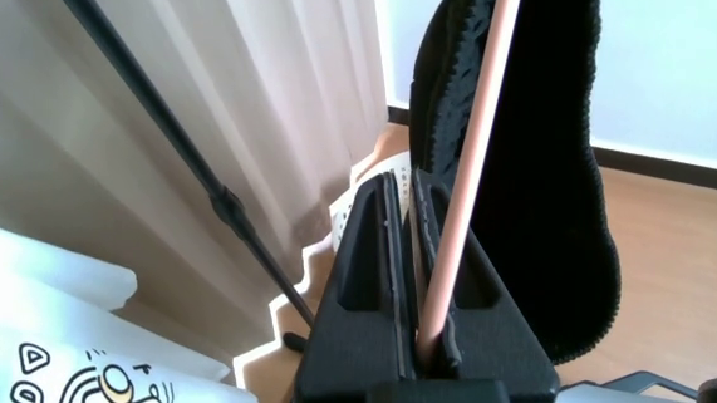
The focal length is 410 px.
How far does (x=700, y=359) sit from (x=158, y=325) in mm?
1349

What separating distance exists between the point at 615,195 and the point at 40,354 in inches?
62.66

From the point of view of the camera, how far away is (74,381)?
435 millimetres

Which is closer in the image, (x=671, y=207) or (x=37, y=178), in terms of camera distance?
(x=37, y=178)

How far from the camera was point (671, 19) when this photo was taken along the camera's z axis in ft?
3.409

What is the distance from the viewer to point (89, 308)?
50.9 cm

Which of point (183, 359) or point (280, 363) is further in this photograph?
point (280, 363)

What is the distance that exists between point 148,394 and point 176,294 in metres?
0.332

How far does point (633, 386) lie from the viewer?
2.823 feet

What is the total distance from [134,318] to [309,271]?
68.7cm

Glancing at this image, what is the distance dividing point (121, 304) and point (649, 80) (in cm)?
143.4

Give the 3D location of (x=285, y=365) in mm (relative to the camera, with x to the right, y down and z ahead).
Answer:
(-212, 483, 1198)

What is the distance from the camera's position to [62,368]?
429 mm

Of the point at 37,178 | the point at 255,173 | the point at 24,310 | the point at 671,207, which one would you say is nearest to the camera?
the point at 24,310

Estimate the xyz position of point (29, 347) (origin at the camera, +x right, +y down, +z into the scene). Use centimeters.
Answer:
(-32.3, 14.3, 40.6)

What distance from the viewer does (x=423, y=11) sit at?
1329 mm

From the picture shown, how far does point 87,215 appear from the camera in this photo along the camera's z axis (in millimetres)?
618

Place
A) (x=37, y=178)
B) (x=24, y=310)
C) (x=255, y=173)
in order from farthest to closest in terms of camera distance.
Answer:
(x=255, y=173), (x=37, y=178), (x=24, y=310)

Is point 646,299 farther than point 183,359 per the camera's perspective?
Yes

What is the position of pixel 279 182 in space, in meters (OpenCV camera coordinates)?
(-0.210, -0.050, 1.105)

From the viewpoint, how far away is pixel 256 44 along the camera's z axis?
87.2cm

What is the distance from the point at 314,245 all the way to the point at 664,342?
108.9 centimetres

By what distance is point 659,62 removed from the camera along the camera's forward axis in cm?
113.0
